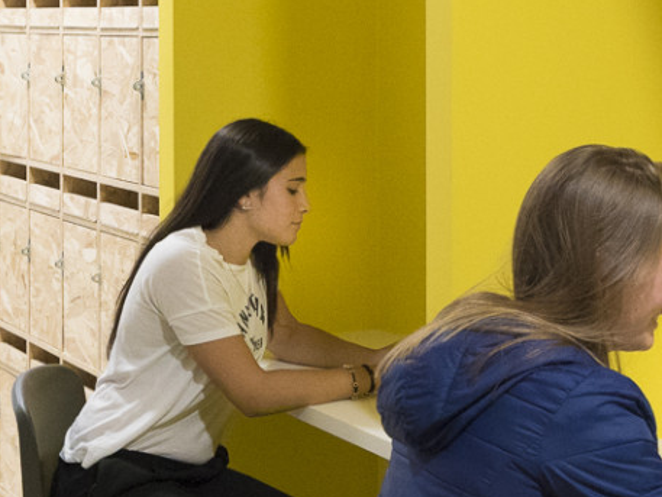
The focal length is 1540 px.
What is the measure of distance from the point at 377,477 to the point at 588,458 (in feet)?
5.40

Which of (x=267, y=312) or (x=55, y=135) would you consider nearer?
(x=267, y=312)

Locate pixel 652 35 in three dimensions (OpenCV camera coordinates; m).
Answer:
(0.51, -0.34, 2.44)

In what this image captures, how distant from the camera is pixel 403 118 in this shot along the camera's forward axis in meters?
3.20

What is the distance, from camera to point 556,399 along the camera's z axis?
5.23 feet

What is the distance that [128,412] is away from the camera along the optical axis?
2810mm

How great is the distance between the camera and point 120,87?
3.98 m

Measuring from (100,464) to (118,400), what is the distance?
0.44ft

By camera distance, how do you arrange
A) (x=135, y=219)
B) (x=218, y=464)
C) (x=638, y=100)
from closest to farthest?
(x=638, y=100), (x=218, y=464), (x=135, y=219)

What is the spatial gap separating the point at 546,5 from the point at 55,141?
7.93 ft

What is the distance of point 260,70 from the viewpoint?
10.4 feet

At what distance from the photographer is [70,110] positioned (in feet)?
14.2

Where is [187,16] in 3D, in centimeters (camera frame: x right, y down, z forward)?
(-28, -46, 313)

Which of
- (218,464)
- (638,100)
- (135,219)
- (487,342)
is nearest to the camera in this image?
(487,342)

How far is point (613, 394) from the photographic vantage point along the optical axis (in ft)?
5.26

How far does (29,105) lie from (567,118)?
2.64 meters

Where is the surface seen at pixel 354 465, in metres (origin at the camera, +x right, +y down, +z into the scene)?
(0.05, 0.46, 3.24)

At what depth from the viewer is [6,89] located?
15.9 ft

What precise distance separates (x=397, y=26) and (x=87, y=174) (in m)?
1.31

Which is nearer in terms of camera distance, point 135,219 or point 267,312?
point 267,312

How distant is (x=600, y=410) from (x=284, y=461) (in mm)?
1716

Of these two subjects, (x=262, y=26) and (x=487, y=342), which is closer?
(x=487, y=342)

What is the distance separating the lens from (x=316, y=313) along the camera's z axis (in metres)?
3.26
